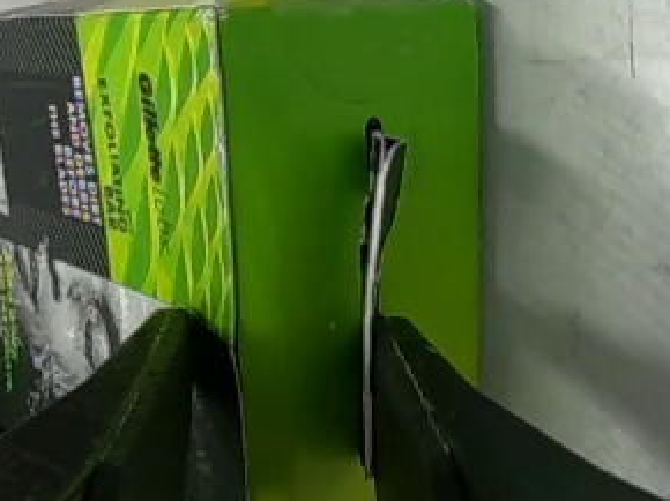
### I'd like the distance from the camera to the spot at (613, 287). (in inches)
It's roughly 6in from the lens.

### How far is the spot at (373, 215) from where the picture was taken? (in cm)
Its depth is about 14cm.

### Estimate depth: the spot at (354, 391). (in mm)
149mm, roughly.

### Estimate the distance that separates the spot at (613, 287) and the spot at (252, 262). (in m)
Around 0.06m, point to point.

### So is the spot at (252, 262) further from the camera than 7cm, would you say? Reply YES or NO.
YES

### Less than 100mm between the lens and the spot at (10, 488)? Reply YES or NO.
YES

